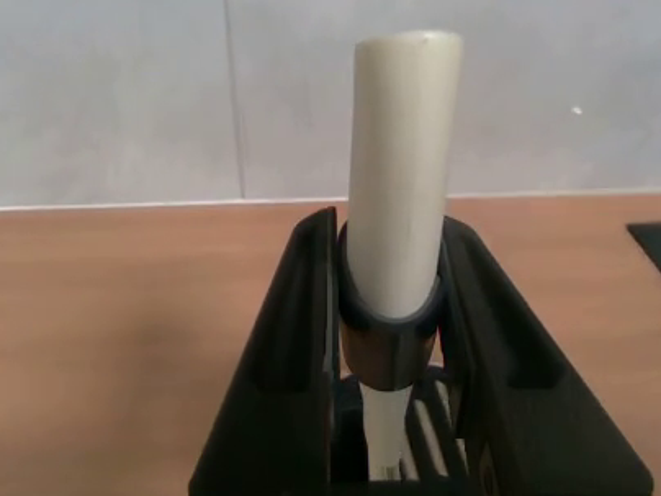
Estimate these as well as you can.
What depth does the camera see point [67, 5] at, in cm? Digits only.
53.2

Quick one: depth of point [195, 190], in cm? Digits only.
69.9

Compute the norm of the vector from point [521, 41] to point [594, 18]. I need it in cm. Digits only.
8.7

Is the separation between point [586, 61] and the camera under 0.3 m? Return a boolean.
false

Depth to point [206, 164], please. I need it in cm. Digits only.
67.7

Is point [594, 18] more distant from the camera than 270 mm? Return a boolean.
true

